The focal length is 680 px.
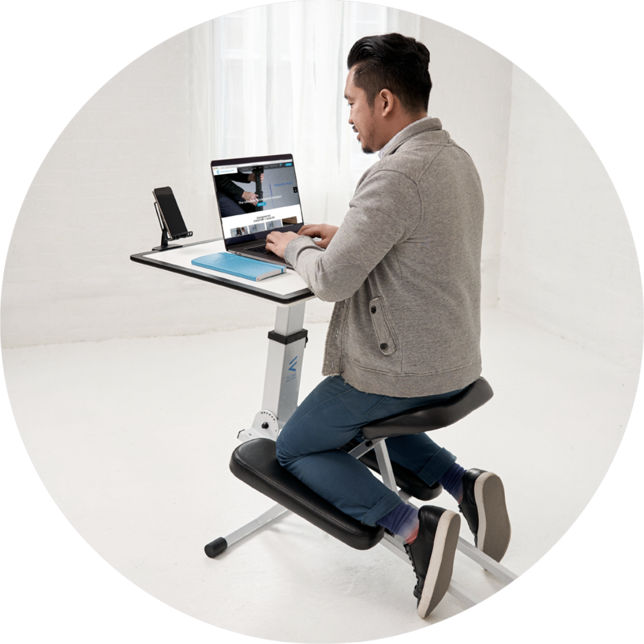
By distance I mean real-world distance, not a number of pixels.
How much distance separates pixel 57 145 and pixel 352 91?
2267 mm

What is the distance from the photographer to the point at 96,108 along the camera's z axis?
11.0 ft

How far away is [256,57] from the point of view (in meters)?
3.46

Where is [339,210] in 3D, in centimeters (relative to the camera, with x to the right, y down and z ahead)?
(10, -63, 381)

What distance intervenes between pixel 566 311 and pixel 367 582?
2380 mm

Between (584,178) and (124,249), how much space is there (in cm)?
246

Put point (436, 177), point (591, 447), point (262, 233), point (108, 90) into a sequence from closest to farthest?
point (436, 177) < point (262, 233) < point (591, 447) < point (108, 90)

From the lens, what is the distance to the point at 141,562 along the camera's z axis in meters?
1.93

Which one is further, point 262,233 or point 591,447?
point 591,447

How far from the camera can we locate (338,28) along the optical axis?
11.5 feet

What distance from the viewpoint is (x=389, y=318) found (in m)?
1.51

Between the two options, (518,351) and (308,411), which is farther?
(518,351)

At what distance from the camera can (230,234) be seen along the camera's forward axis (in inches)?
77.0

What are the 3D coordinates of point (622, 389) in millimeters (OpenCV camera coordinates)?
(1386, 309, 3117)

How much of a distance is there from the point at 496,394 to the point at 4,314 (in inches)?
97.9

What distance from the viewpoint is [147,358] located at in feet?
11.4

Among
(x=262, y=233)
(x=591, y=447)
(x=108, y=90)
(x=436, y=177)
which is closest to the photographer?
(x=436, y=177)

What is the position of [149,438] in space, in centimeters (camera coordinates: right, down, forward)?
(-68, 46, 267)

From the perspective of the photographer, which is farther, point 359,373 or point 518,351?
point 518,351

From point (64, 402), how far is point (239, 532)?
1305 mm

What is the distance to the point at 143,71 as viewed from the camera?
3377mm

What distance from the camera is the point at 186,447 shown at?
260 centimetres

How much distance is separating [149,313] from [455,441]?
190 centimetres
